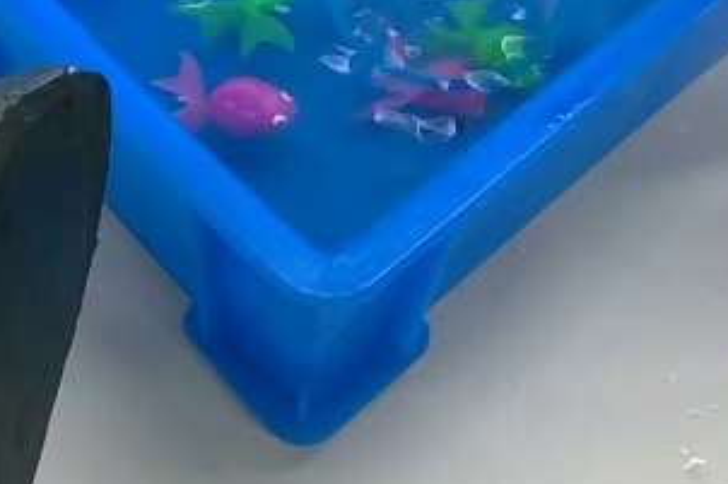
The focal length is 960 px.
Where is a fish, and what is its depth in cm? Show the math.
Location: (239, 6)
Edge pixels: (180, 13), (290, 0)
Size in the image = sqrt((290 - 180)**2 + (13 - 0)**2) = 111 px
True size ~ 3.2 cm
Depth = focal length * true size / size in the image = 960 * 3.2 / 111 = 27.7 cm
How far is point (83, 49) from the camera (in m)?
0.187
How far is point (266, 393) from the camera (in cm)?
22.2
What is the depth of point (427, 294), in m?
0.211
